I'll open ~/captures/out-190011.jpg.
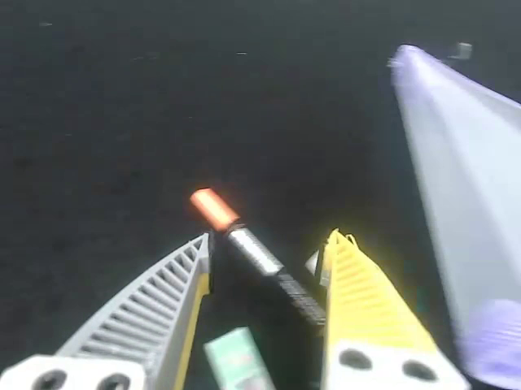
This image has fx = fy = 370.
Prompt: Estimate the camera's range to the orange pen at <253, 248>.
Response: I'd estimate 19.7 cm.

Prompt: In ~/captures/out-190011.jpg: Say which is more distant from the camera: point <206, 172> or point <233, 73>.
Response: I'd go with point <233, 73>.

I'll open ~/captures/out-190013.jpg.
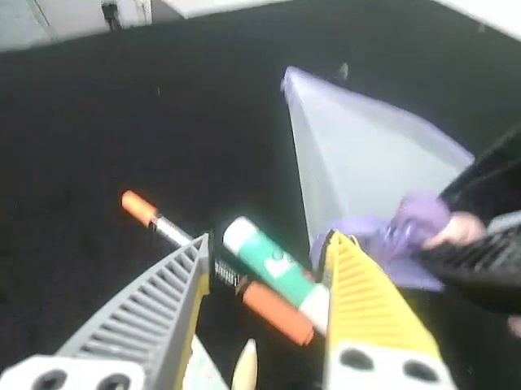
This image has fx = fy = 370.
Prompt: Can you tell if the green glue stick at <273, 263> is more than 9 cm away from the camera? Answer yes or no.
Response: Yes.

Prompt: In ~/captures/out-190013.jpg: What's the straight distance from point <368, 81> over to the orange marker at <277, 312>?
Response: I'd say 29.2 cm.

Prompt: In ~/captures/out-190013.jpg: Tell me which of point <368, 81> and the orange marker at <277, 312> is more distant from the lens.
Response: Point <368, 81> sits farther back.

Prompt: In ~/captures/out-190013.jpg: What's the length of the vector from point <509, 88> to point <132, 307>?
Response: 47.9 cm or so.

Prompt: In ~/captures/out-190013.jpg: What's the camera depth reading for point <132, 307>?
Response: That's 9.4 cm.

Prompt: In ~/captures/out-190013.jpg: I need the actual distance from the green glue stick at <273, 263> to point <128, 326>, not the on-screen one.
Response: Approximately 13.8 cm.

